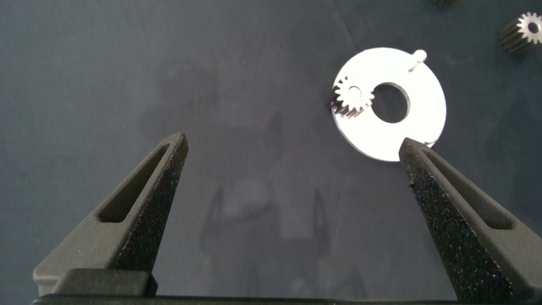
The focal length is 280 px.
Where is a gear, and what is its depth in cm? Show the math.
Location: (352, 97)
Edges: (334, 87), (364, 109)
Size in the image = √((364 - 334)² + (109 - 87)²) = 37 px
Real size ≈ 4.0 cm
Distance = focal length · real size / size in the image = 280 · 4.0 / 37 = 30.3 cm
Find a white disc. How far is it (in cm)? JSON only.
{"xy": [383, 66], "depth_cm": 33.3}
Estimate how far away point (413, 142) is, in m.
0.120
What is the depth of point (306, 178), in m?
0.303
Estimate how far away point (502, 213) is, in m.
0.083
